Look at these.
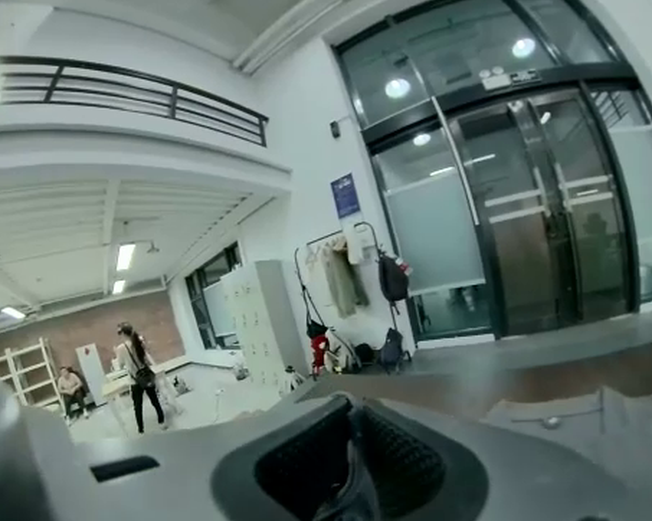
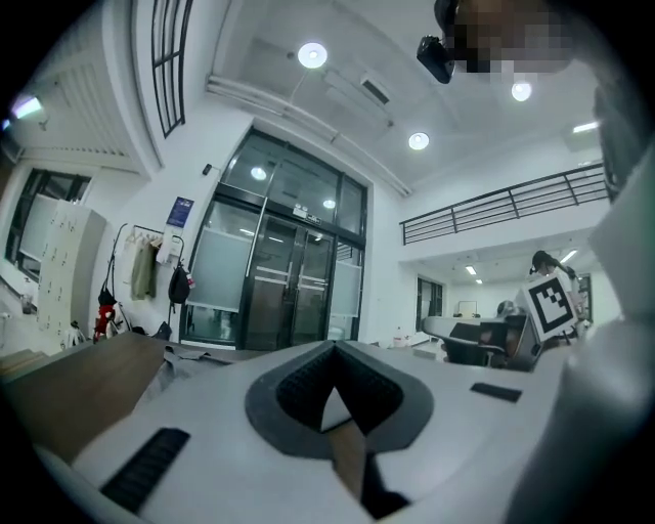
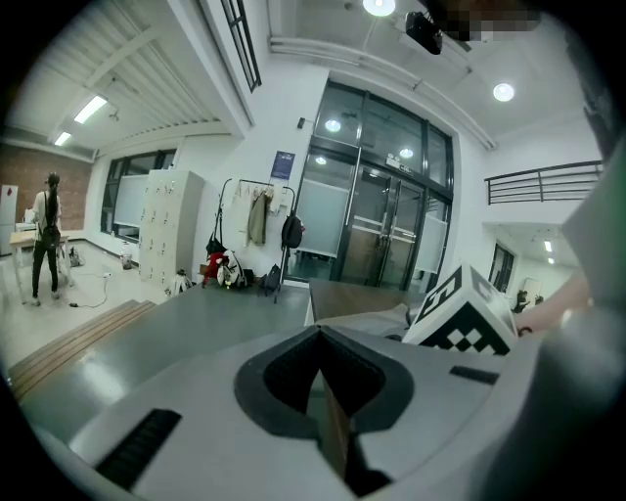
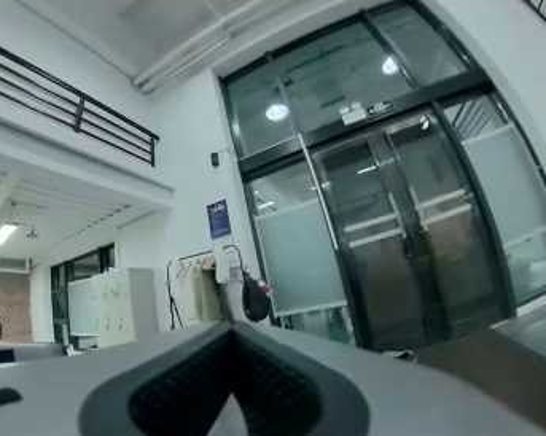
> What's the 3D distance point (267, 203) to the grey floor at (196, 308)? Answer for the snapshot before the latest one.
1.50 meters
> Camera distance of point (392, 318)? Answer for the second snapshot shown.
3.73 meters
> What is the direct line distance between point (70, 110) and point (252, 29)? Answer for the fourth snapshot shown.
2.93 meters
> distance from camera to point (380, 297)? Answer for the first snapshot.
2.23 meters
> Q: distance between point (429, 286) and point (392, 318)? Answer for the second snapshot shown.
3.21 meters
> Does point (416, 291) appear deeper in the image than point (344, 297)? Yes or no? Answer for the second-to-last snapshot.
yes
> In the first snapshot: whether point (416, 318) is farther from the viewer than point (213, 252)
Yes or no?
no
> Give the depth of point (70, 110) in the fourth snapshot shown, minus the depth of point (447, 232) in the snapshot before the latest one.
-0.68 meters
